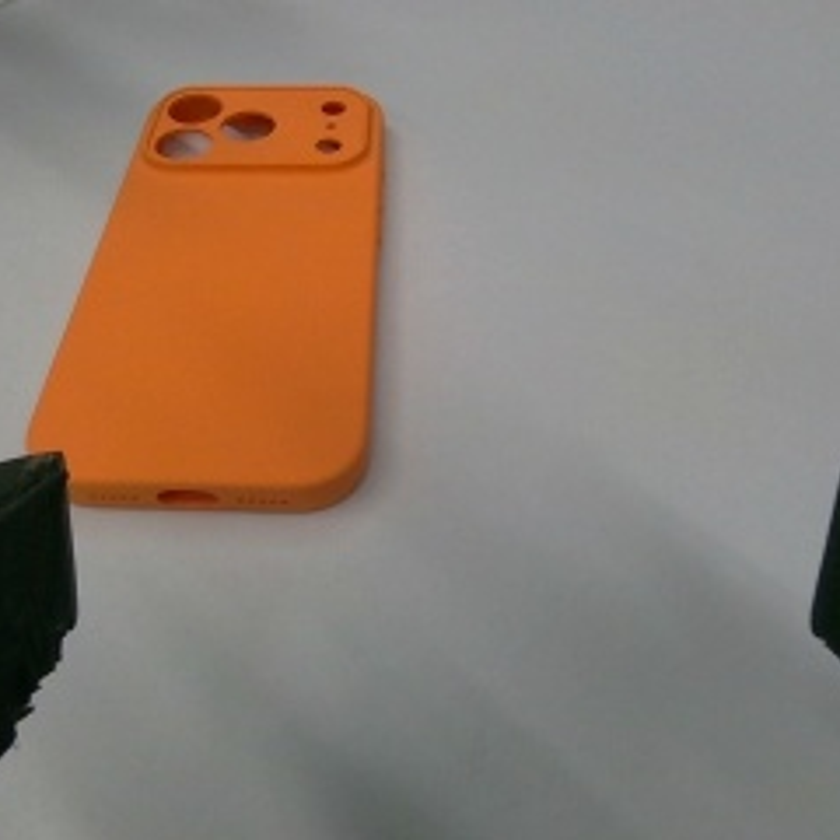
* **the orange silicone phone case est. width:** 7.3 cm.
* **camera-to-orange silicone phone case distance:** 16.8 cm.
